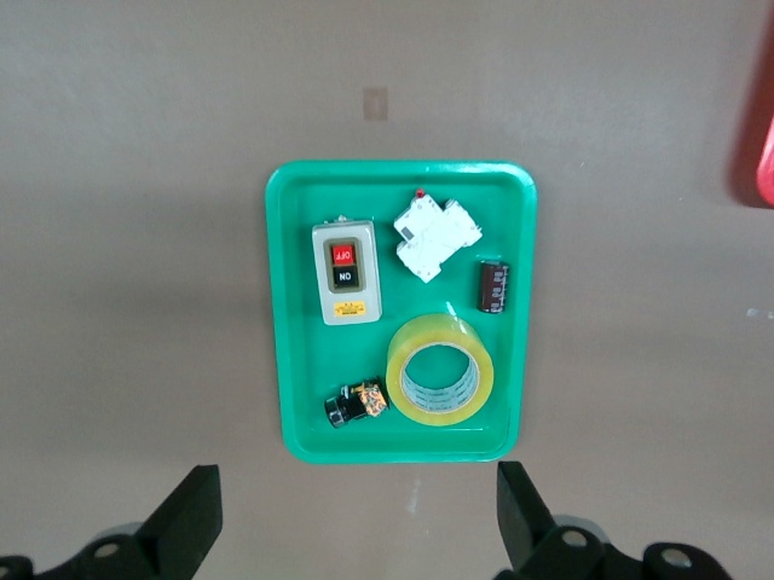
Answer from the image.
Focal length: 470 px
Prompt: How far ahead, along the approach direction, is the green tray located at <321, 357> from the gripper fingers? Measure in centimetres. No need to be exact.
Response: 36 centimetres or so.

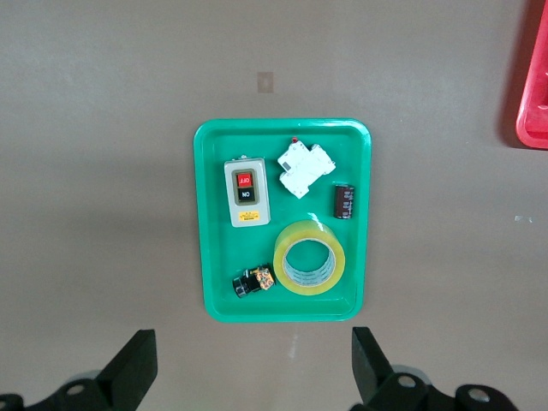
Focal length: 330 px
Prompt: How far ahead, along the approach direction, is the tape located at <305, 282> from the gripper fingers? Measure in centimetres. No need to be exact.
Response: 36 centimetres or so.

